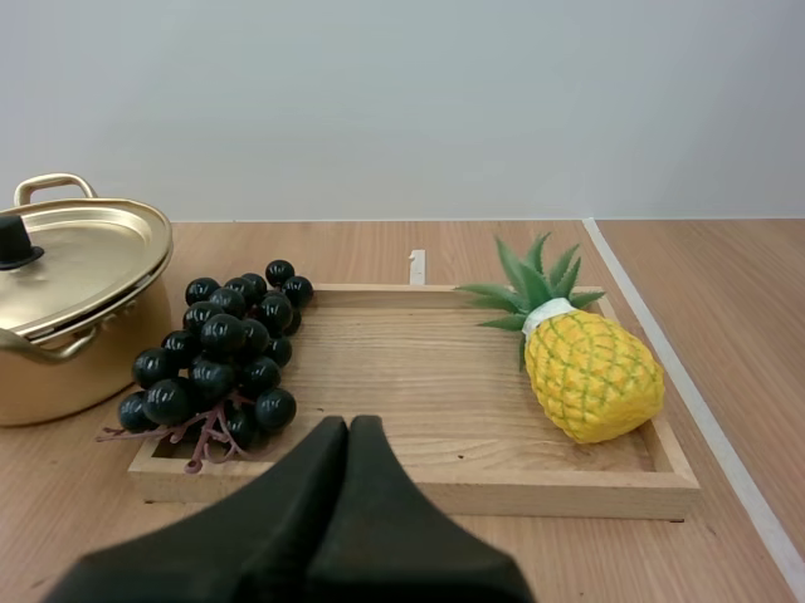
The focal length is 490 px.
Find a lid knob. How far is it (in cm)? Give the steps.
Position in the image: (18, 251)
Opposite edges: (22, 219), (22, 265)
Apparent size = 265 - 219 = 46 px
Physical size ≈ 2.7 cm
Distance = focal length * physical size / apparent size = 490 * 2.7 / 46 = 28.8 cm
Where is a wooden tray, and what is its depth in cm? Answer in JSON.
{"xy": [398, 352], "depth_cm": 31.3}
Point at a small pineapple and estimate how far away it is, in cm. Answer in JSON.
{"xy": [596, 380], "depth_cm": 22.0}
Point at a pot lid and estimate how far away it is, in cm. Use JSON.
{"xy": [93, 248], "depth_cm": 30.2}
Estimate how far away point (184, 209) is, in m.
0.49
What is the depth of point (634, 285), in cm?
38.1
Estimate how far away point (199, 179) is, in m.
0.47
